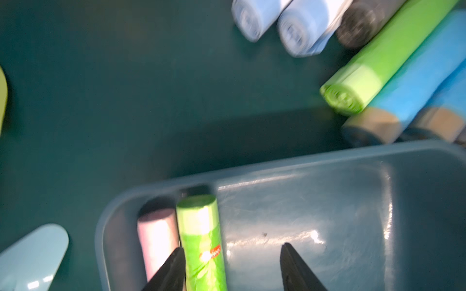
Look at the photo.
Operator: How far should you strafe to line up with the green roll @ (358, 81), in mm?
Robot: It comes to 135 mm right.
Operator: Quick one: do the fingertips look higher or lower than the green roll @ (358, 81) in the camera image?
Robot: The fingertips are lower in the camera image.
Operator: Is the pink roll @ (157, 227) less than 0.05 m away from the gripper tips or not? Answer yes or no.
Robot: No
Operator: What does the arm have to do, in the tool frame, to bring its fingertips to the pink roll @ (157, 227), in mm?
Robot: Go 80 mm left, 62 mm down and 64 mm forward.
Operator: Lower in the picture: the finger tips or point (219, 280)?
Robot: In the picture, point (219, 280) appears lower than the finger tips.
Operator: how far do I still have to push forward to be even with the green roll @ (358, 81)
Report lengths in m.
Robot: 0.123 m or so.
